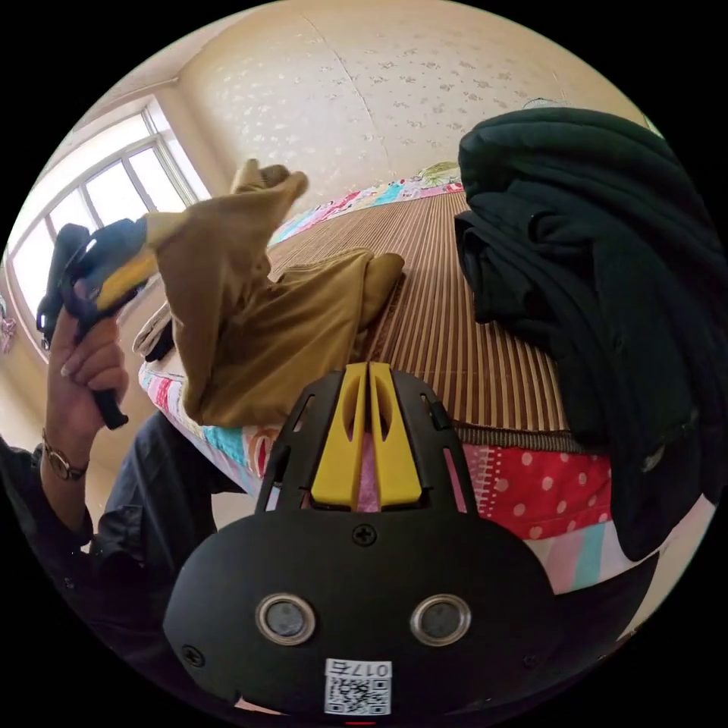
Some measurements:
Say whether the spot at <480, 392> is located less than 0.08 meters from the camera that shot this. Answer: No
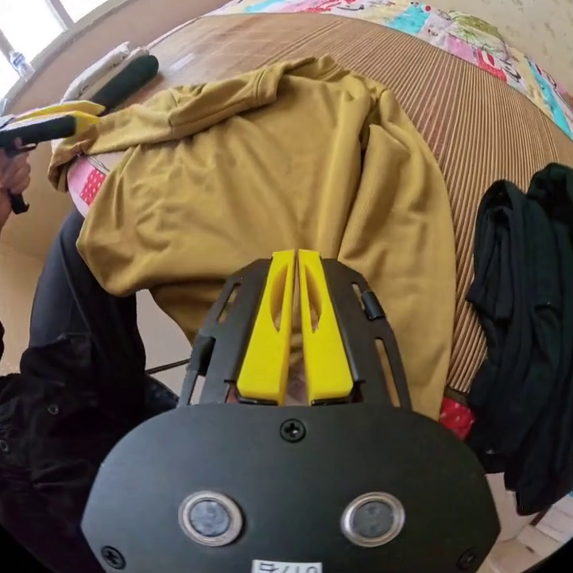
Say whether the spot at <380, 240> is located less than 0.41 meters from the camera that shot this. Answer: Yes
